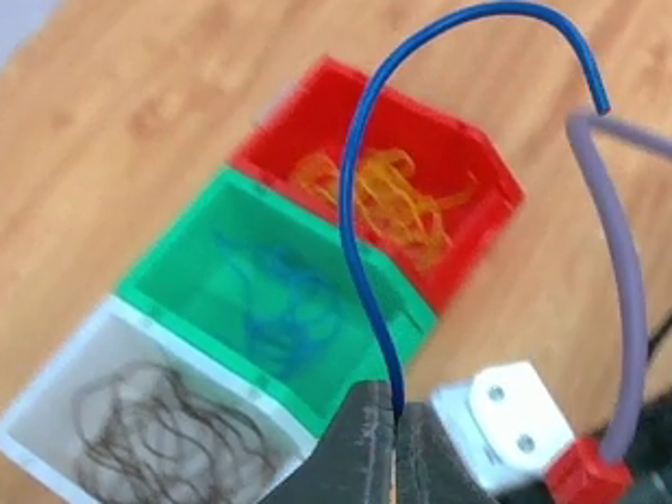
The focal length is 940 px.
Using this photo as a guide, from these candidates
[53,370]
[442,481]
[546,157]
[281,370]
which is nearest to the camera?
[442,481]

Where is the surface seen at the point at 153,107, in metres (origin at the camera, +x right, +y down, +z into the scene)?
(-0.152, -0.121, 0.809)

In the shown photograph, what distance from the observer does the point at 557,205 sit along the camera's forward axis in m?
0.72

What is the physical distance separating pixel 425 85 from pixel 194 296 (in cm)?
26.5

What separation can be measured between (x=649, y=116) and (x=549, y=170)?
0.10 meters

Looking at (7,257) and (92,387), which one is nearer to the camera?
(92,387)

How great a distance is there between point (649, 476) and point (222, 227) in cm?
41.4

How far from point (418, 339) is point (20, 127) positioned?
39.6 cm

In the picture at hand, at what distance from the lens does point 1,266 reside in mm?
744

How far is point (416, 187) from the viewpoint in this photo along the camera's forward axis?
0.73m

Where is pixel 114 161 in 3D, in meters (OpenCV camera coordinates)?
(-0.179, -0.073, 0.785)

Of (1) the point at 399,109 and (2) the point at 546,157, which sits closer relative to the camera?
(1) the point at 399,109

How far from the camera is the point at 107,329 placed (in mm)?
626

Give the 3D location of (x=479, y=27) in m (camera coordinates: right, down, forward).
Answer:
(0.127, -0.196, 0.823)

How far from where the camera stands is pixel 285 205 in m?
0.65

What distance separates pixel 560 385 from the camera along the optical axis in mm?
652

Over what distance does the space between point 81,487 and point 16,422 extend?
6.6 centimetres

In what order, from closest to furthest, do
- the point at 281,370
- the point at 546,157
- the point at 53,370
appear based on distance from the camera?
the point at 53,370 → the point at 281,370 → the point at 546,157

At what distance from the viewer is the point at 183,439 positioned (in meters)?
0.65

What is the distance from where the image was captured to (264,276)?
71.5cm

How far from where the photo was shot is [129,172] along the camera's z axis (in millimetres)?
778

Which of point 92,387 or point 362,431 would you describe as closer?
point 362,431

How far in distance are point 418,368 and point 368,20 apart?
0.33 meters
